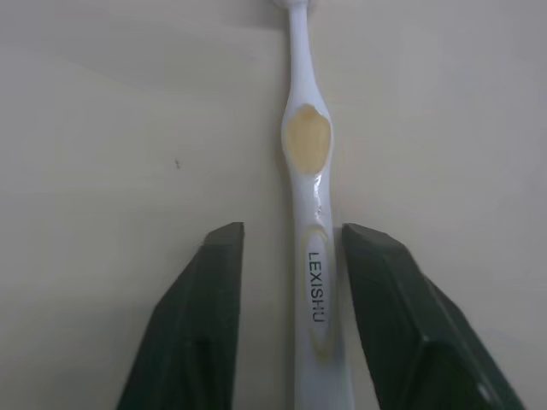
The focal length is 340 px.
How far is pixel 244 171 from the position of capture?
0.105 metres

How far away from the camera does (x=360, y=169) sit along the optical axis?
103mm

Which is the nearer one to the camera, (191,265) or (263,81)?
(191,265)

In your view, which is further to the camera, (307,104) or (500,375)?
(307,104)

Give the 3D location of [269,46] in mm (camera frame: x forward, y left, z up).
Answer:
(112, 1, 54)

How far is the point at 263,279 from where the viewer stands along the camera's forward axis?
3.90 inches

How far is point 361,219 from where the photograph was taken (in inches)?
4.02

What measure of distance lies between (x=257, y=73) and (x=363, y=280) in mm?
73

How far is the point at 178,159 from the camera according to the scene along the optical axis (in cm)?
10.5

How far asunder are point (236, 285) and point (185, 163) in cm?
4.5

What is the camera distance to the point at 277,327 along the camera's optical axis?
96 mm

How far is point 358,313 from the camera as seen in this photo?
8.8 centimetres

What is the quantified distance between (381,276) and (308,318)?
0.087 ft

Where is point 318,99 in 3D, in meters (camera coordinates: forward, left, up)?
(0.104, -0.014, 0.033)

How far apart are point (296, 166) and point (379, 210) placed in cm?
2.9

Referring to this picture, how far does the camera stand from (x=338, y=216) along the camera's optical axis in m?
0.102

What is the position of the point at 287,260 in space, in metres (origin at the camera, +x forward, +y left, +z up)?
(0.101, -0.004, -0.016)

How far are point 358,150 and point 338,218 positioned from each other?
2.2 cm

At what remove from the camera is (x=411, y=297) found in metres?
0.063

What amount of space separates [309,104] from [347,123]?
1.4 cm
